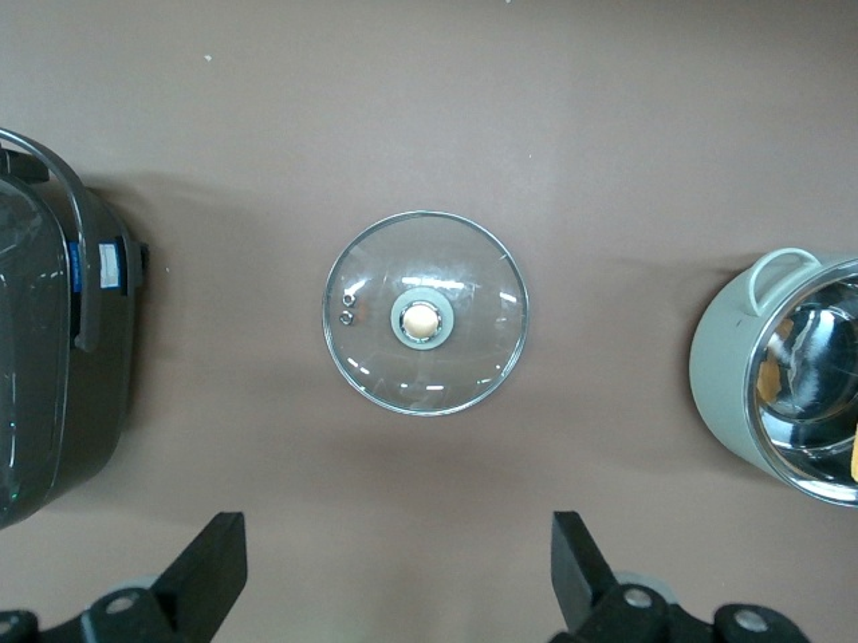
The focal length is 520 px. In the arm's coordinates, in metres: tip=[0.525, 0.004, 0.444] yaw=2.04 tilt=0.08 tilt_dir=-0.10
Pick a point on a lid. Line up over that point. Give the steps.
Lid: at (424, 315)
Going straight down, the gripper lands at: (439, 326)
Gap right in the image: about -0.015 m
Gap up in the image: about 0.014 m
Image right, in the arm's axes = (cos(yaw), sin(yaw)) = (cos(2.04), sin(2.04)) = (-0.452, 0.892)
Image up, in the arm's axes = (-sin(yaw), cos(yaw)) = (-0.892, -0.452)
Move = gap right * image right + gap up * image up = -0.015 * (-0.452, 0.892) + 0.014 * (-0.892, -0.452) = (-0.006, -0.020) m
Goal = tip + move = (0.525, 0.004) + (-0.006, -0.020) = (0.519, -0.016) m
Length of the move = sqrt((-0.006)^2 + (-0.020)^2) = 0.021 m
Lined up already (within 0.02 m)? 0.021 >= 0.02, so no
